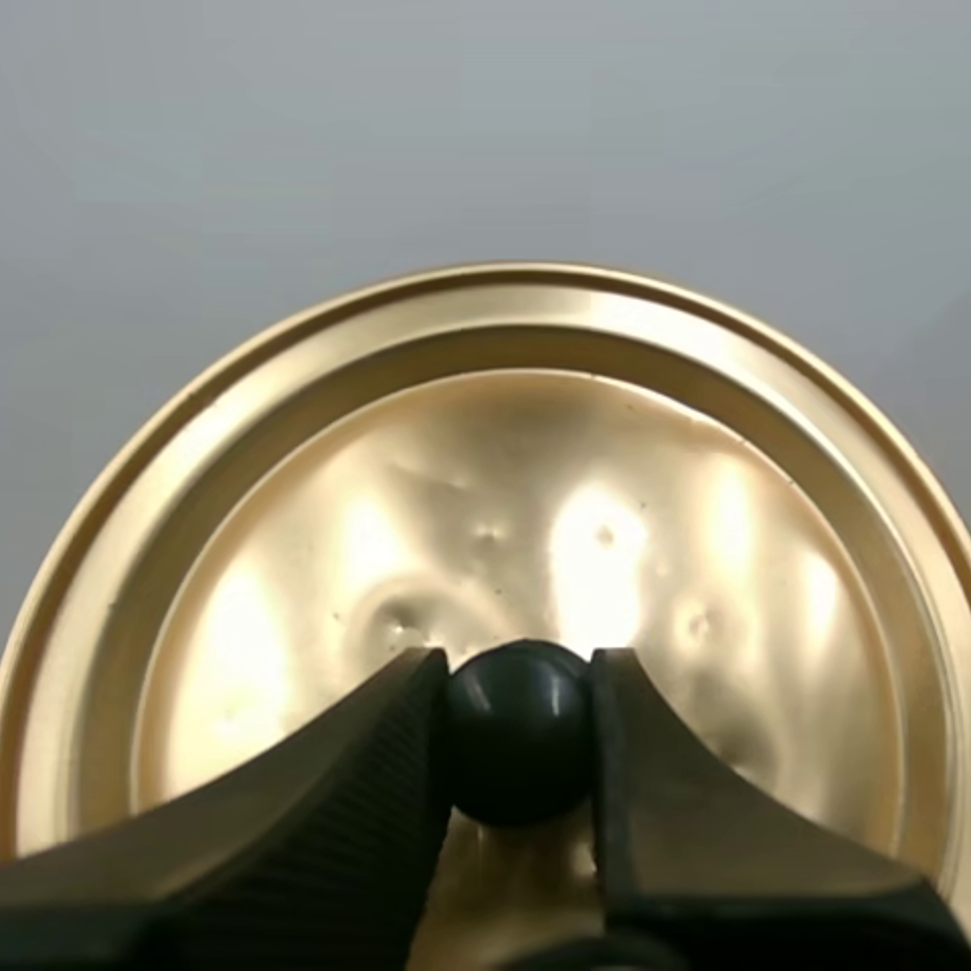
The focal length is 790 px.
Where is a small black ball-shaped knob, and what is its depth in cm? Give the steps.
Position in the image: (520, 698)
Endpoints: (514, 642), (525, 824)
Size in the image = sqrt((525 - 514)**2 + (824 - 642)**2) = 182 px
True size ~ 2.7 cm
Depth = focal length * true size / size in the image = 790 * 2.7 / 182 = 11.7 cm
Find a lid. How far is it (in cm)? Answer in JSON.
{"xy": [466, 460], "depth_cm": 15.3}
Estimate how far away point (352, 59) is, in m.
0.300
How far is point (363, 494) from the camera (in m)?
0.151
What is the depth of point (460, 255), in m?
0.356
